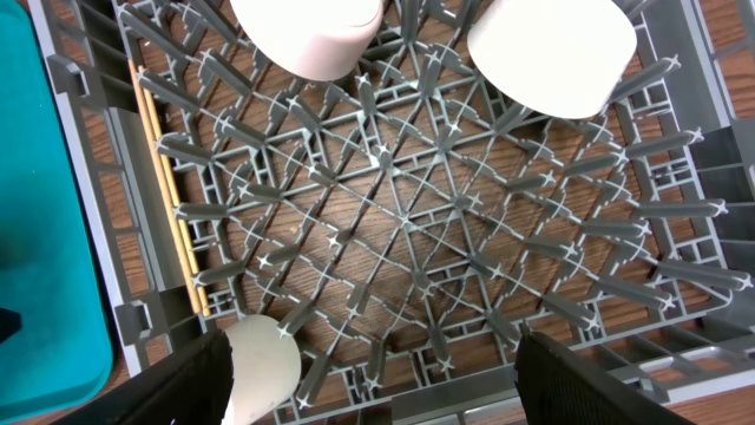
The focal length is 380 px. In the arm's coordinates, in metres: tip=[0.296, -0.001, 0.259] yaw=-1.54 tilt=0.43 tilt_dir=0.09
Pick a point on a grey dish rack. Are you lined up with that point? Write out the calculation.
Grey dish rack: pixel (106, 25)
Going straight down, the gripper lands at: (383, 250)
Gap right in the image ≈ -0.256 m
Gap up in the image ≈ 0.207 m
Image right, in the arm's axes = (cos(yaw), sin(yaw)) = (cos(-1.54), sin(-1.54)) = (0.031, -1.000)
Image up, in the arm's axes = (-sin(yaw), cos(yaw)) = (1.000, 0.031)
Move = gap right × image right + gap up × image up = -0.256 × (0.031, -1.000) + 0.207 × (1.000, 0.031) = (0.199, 0.262) m
New position = tip + move = (0.296, -0.001) + (0.199, 0.262) = (0.495, 0.261) m
Length of the move = √(0.199² + 0.262²) = 0.329 m
Lined up (within 0.02 m)? 0.329 ≥ 0.02, so no
